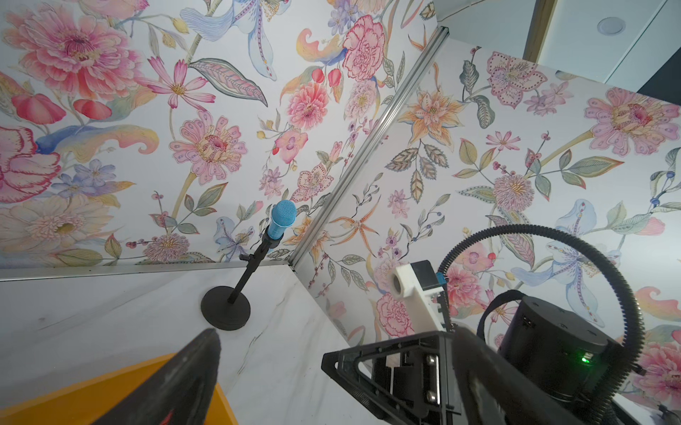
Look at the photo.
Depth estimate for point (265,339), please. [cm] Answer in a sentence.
The z-distance from the camera to point (265,339) is 55.1 centimetres.

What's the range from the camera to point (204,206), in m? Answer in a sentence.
The camera sees point (204,206) at a depth of 0.567 metres.

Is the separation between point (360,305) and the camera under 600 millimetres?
No

